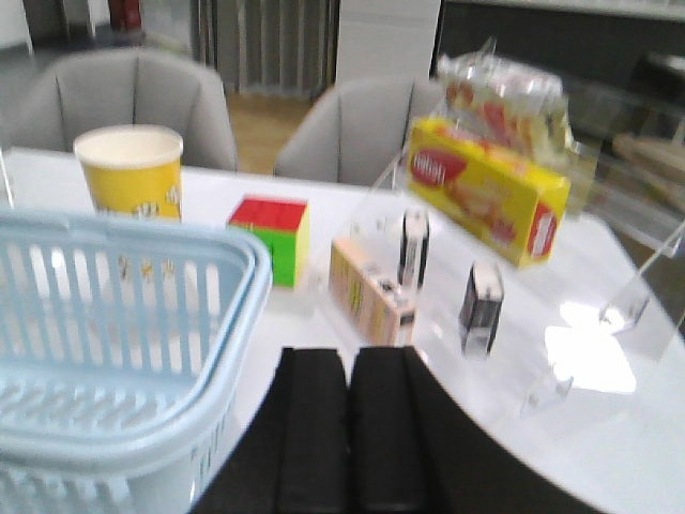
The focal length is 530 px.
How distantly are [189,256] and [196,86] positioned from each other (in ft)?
2.458

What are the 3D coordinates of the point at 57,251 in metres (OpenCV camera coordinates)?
(-0.243, 0.006, 0.457)

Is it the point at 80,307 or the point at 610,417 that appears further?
the point at 610,417

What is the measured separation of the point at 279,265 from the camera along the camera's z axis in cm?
65.9

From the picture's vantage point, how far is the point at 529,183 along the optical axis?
1.470 feet

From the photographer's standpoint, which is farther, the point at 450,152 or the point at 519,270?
the point at 450,152

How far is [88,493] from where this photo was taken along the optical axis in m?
0.305

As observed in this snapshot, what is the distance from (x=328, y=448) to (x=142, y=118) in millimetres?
1189

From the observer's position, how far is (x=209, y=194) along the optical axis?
0.895 m

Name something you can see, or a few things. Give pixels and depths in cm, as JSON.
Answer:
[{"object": "colour cube", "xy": [273, 237], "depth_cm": 63.7}, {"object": "yellow cup", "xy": [130, 172], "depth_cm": 57.2}, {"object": "yellow nabati box", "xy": [487, 193], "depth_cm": 49.6}, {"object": "pale box", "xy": [369, 292], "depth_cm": 55.9}]

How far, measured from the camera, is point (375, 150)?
113.8 cm

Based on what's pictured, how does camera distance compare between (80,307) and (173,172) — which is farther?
(173,172)

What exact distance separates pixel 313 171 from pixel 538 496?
104.1 cm

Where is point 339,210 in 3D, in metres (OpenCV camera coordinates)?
(0.001, -0.057, 0.880)

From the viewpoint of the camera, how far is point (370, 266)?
1.911 feet

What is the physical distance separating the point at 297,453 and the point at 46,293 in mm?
470

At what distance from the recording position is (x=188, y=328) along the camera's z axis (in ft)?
1.565

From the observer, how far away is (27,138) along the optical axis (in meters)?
1.074
